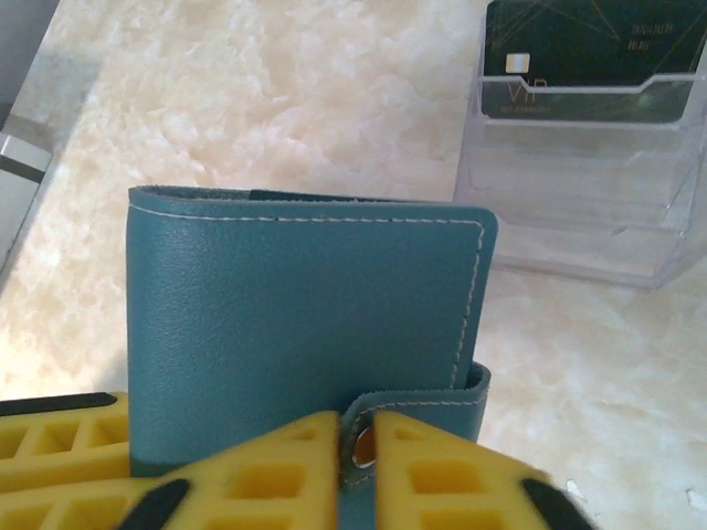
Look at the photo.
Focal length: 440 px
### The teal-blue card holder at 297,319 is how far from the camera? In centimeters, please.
Approximately 8.4 centimeters.

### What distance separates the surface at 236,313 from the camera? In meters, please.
Around 0.081 meters.

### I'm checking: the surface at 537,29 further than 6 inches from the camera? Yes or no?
Yes

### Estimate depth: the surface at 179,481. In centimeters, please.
6.3 centimeters.

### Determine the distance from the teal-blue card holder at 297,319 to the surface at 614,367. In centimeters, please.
About 20.3 centimeters.

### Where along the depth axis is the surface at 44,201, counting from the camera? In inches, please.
That's 16.6 inches.

